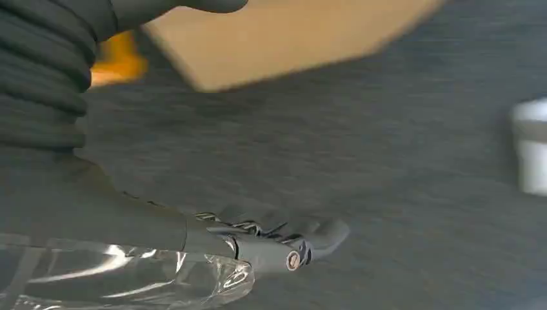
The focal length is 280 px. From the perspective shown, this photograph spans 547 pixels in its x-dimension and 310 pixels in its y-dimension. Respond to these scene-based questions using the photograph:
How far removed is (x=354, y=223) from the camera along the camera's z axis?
0.832 m
